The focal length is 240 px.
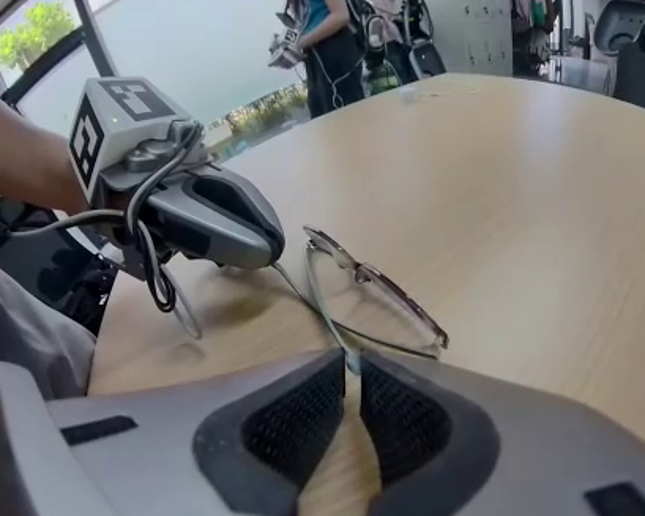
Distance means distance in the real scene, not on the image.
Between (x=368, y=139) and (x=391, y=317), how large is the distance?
313 millimetres

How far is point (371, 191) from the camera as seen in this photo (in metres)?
0.25

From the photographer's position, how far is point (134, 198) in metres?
0.14

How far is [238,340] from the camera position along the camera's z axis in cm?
17.8

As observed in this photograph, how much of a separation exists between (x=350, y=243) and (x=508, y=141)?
0.25m

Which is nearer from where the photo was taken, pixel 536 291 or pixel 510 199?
pixel 536 291

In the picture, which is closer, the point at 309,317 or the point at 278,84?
the point at 309,317

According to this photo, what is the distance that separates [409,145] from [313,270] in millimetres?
231

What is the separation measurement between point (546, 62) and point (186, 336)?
441.4 centimetres

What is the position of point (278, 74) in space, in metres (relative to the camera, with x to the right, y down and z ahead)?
(-0.426, -1.547, 1.715)

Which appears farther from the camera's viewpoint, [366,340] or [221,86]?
[221,86]

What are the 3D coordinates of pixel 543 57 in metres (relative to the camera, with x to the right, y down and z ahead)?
(2.890, -2.657, 1.708)

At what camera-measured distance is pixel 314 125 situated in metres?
0.52

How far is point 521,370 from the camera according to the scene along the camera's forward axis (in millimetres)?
94

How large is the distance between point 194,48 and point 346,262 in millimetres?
2214

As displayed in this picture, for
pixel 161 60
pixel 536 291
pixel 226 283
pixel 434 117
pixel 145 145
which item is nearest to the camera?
pixel 536 291

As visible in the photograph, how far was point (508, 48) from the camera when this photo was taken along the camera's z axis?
1431 mm

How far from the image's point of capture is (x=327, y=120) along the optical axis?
0.52 meters

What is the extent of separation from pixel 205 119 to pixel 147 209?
2110mm

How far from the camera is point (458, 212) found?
0.18 meters

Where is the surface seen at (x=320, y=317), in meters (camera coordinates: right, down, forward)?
(-0.001, 0.042, 0.166)

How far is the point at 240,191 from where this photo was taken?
0.638 feet

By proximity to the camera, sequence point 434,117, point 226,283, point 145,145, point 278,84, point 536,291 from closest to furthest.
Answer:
point 536,291, point 145,145, point 226,283, point 434,117, point 278,84
